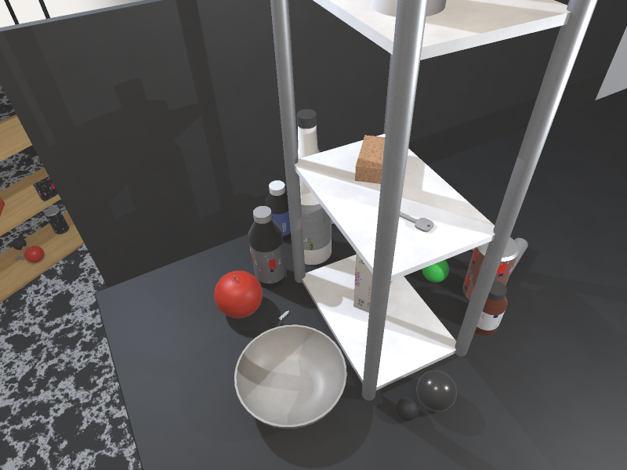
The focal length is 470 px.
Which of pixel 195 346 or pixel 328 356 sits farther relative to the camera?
pixel 195 346

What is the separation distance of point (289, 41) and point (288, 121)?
105mm

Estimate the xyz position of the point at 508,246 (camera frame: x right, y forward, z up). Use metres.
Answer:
(0.312, 0.745, -0.018)

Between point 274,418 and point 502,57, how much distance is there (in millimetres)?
1287

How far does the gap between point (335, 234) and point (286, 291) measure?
0.174 m

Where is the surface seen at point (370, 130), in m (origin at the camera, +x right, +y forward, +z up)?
(0.164, 1.346, 0.303)

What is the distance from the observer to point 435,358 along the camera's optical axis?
0.731 meters

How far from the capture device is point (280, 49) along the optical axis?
0.560 meters

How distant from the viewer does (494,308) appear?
72.2cm

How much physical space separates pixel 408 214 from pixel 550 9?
0.272 m

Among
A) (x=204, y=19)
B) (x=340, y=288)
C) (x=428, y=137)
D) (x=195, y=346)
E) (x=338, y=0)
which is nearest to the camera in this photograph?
(x=338, y=0)

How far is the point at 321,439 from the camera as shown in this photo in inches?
25.81

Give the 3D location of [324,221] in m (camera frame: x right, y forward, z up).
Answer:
(0.020, 0.827, 0.024)

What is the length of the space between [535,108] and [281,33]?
293mm

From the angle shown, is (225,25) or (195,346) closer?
(195,346)

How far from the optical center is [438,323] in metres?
0.777

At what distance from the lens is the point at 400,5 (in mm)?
312

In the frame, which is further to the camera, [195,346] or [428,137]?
[428,137]

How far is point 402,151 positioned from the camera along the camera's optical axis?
0.388 metres

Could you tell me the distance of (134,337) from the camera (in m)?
0.787

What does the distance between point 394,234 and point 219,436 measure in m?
0.413

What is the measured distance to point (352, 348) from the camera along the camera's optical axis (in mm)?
748

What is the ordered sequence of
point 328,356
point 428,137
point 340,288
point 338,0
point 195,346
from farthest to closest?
point 428,137 → point 340,288 → point 195,346 → point 328,356 → point 338,0
